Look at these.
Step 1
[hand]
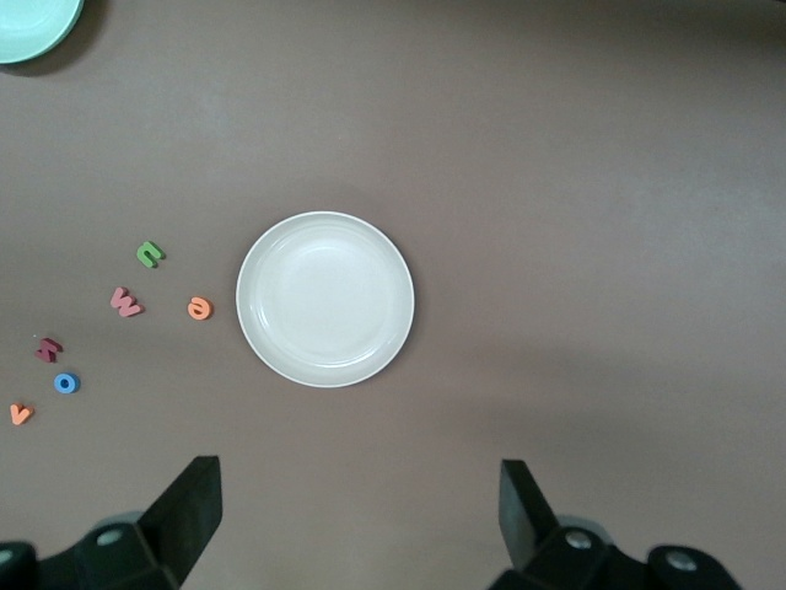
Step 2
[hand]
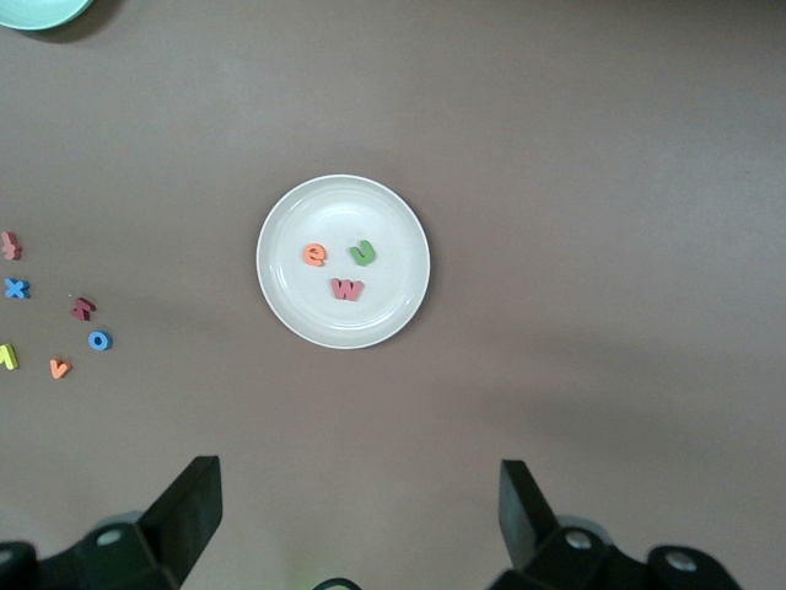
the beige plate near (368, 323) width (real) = 0.199 meters.
